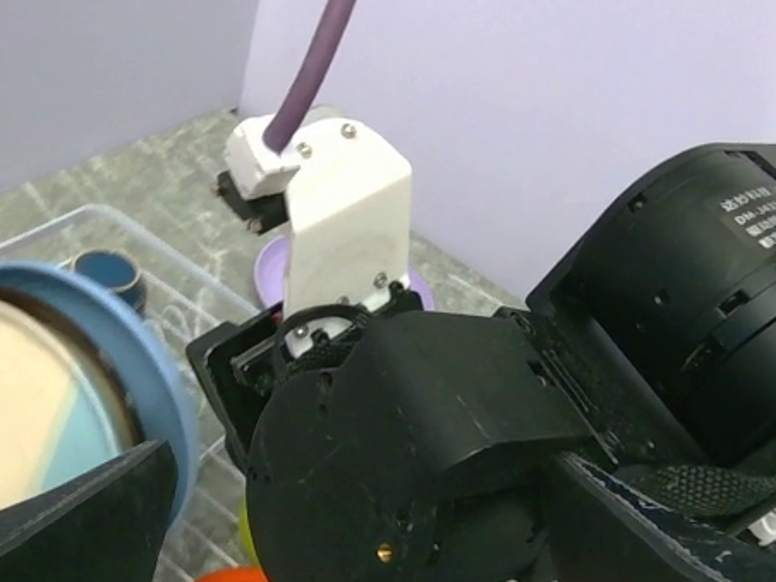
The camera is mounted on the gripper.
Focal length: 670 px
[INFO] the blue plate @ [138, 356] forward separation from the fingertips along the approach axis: 0.16 meters
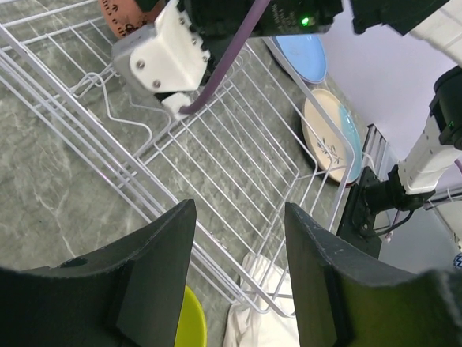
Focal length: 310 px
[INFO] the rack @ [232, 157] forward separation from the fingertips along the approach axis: 0.24 meters
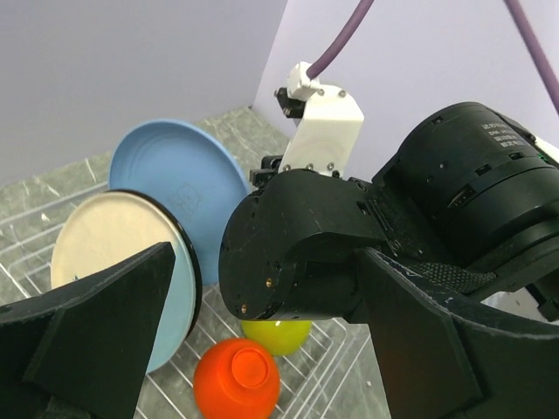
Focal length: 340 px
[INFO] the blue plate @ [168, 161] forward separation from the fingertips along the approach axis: 0.20 meters
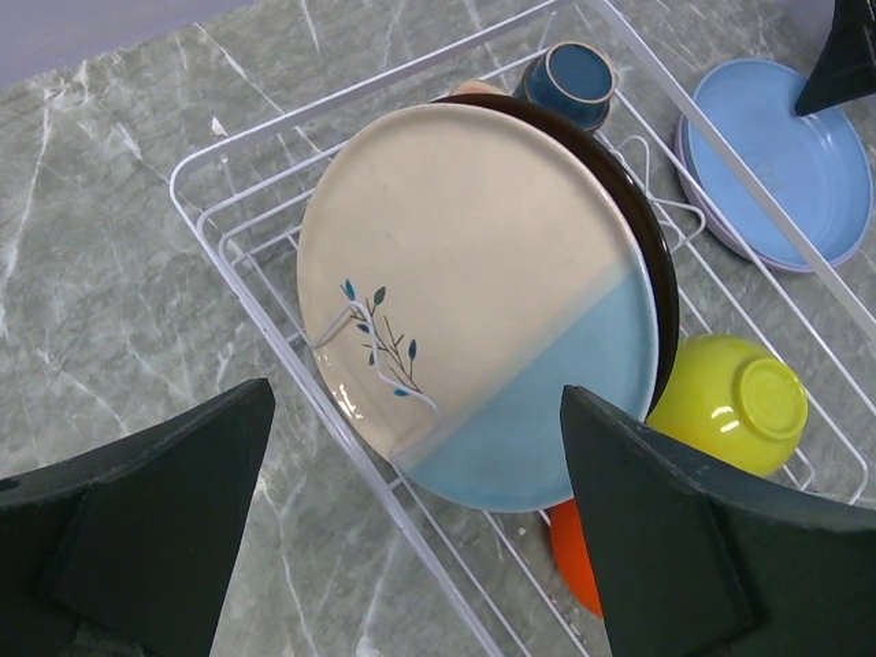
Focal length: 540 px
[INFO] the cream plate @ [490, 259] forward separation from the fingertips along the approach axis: 0.10 meters
